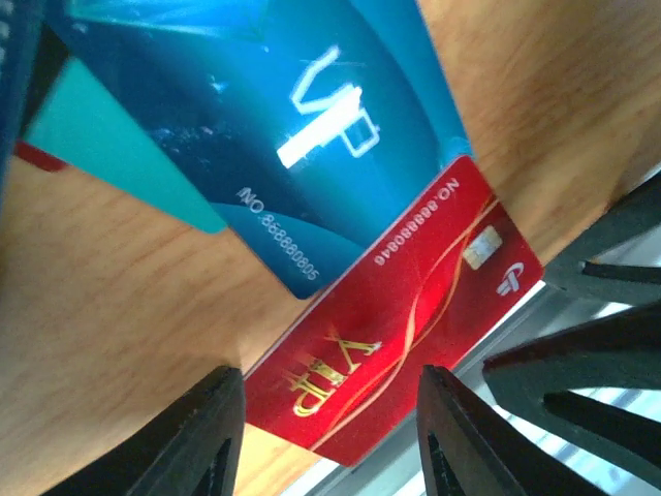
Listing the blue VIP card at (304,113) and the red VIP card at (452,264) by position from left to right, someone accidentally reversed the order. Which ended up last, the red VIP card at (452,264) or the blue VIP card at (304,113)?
The blue VIP card
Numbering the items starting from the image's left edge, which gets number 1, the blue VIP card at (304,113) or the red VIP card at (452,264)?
The blue VIP card
